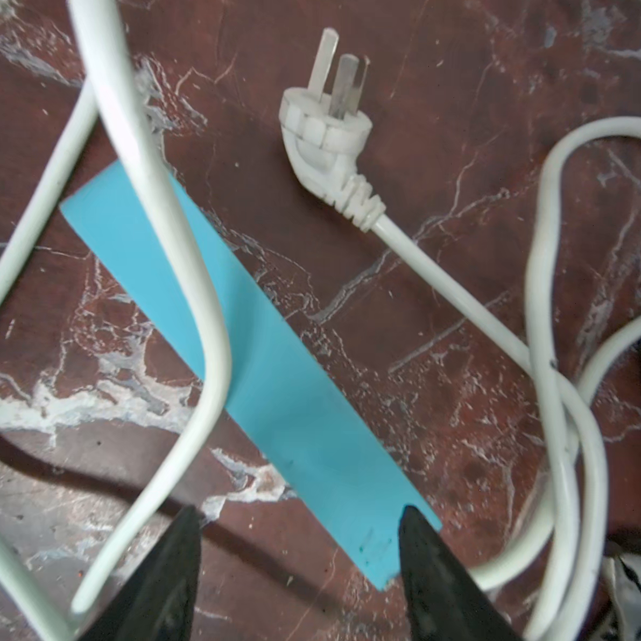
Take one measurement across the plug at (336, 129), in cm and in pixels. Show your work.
Physical span ~ 3.4 cm
Opposite edges: (282, 136), (372, 126)
Span in the image = sqrt((372 - 282)**2 + (136 - 126)**2) = 91 px
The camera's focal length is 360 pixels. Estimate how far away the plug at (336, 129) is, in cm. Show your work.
Distance = focal length * physical span / span in the image = 360 * 3.4 / 91 = 13.5 cm
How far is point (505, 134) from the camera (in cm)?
16.6
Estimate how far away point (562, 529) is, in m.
0.136
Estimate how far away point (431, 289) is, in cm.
16.8
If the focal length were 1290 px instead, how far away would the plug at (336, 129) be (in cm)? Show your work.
Distance = focal length * physical span / span in the image = 1290 * 3.4 / 91 = 48.2 cm
